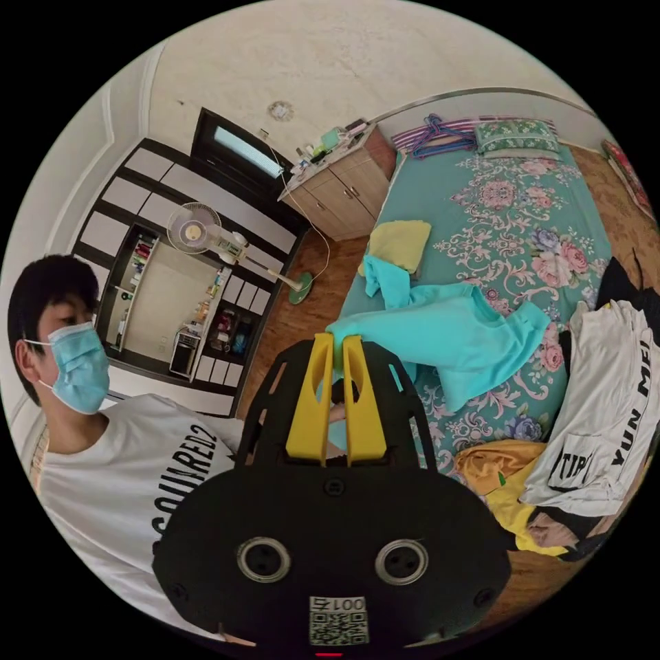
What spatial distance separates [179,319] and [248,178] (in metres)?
2.88

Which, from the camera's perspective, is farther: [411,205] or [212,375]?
[212,375]

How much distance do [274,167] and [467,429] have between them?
11.982 ft

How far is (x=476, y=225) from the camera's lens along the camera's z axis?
754 mm

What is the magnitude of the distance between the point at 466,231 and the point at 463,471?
3.669 ft

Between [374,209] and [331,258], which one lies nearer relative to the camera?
[374,209]

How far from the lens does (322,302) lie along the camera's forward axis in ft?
8.70

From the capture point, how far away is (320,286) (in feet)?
9.16

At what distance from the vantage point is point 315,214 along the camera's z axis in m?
2.27

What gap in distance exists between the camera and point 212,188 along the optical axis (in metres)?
2.36

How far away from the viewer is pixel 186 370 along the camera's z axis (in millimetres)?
2962

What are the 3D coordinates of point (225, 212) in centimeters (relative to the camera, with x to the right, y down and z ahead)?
(-179.8, -215.8, 267.2)

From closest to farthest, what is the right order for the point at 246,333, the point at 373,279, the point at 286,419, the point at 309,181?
1. the point at 286,419
2. the point at 373,279
3. the point at 309,181
4. the point at 246,333

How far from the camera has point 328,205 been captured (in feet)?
6.63

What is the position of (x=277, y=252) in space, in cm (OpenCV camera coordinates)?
(-101.4, -165.3, 350.7)

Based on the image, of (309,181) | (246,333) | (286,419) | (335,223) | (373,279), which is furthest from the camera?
(246,333)

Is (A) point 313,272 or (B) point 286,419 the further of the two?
(A) point 313,272

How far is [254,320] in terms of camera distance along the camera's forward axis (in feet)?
11.72

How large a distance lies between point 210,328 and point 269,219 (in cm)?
232.9

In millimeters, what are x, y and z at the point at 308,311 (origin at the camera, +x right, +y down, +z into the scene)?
(-305, -382, 2818)

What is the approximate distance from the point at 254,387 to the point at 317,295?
1.94 meters

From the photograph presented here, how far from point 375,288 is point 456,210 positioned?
722 millimetres

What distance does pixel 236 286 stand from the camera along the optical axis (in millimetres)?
3182
